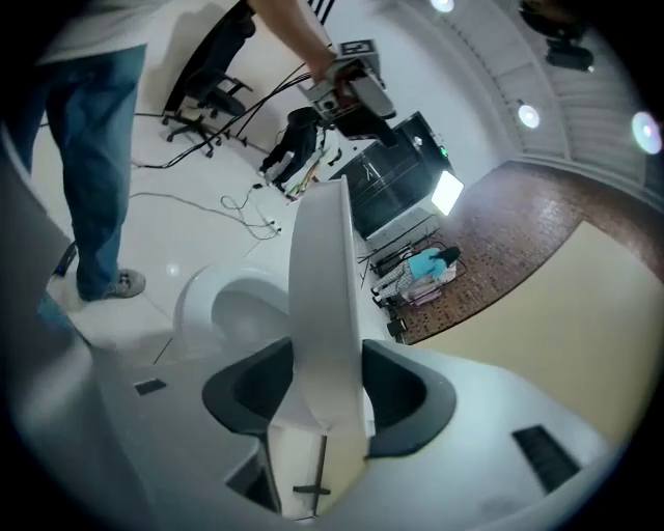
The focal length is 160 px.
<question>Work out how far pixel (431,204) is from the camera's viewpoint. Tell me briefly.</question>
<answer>Roughly 3.65 metres from the viewpoint.</answer>
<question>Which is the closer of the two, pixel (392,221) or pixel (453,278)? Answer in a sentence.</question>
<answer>The closer one is pixel (453,278).</answer>
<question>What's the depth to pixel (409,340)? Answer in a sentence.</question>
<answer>The depth is 2.03 metres.</answer>
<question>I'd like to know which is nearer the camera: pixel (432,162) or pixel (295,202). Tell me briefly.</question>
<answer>Should be pixel (295,202).</answer>
